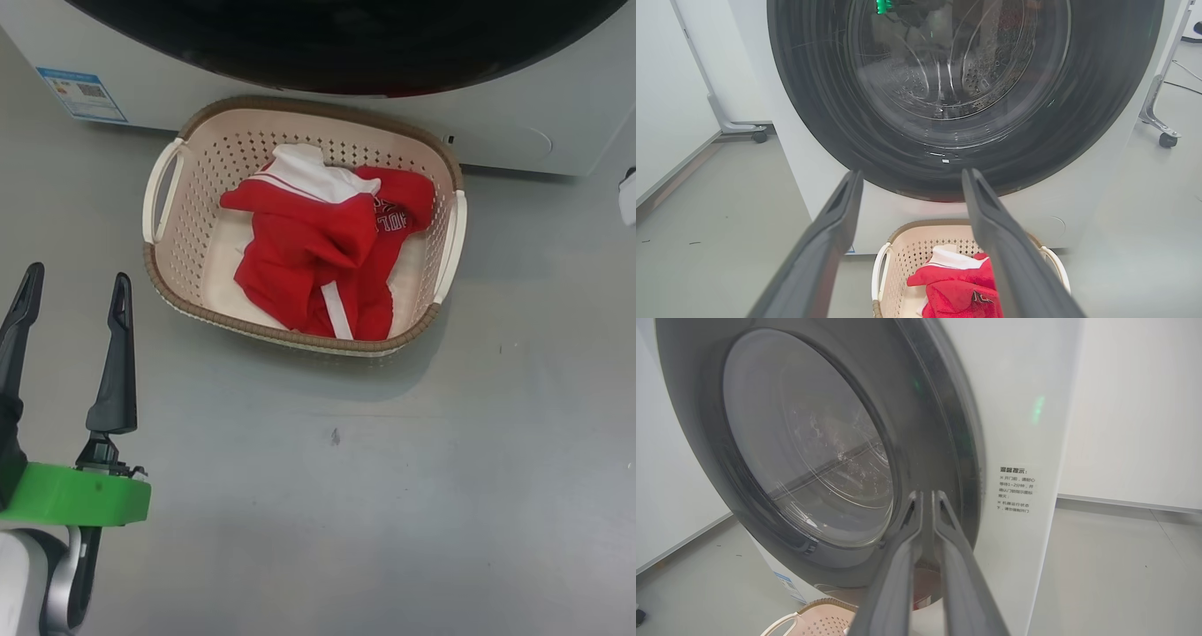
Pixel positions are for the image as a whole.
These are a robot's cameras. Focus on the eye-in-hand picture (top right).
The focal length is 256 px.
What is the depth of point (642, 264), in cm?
60.0
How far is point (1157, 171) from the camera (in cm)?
79.5
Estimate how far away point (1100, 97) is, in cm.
32.3
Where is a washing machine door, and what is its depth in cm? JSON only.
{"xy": [819, 106], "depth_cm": 36.2}
